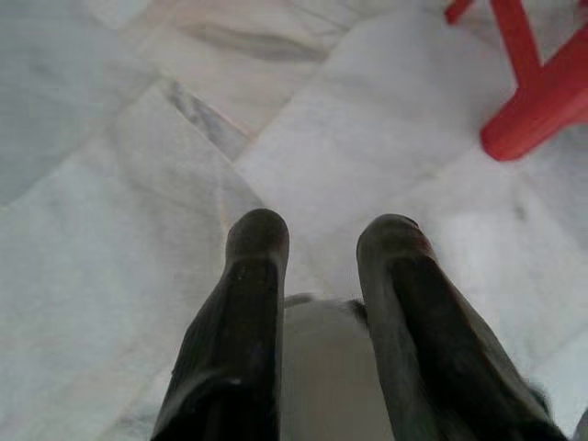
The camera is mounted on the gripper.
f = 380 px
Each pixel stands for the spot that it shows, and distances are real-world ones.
### How far is the spot at pixel column 408, row 319 from the spot at pixel column 172, row 209? Tell me briefly.
approx 21.1 inches

### Would you say the spot at pixel column 305, row 172 sits under 12 inches away from the camera? Yes or no?
No

### distance camera the spot at pixel column 328, row 141
Tell me briefly.
Estimated at 24.1 inches.

### Is the spot at pixel column 172, row 209 farther from the camera than the spot at pixel column 408, row 319, or is it the other way around? Answer in a sentence.
The spot at pixel column 172, row 209 is farther.

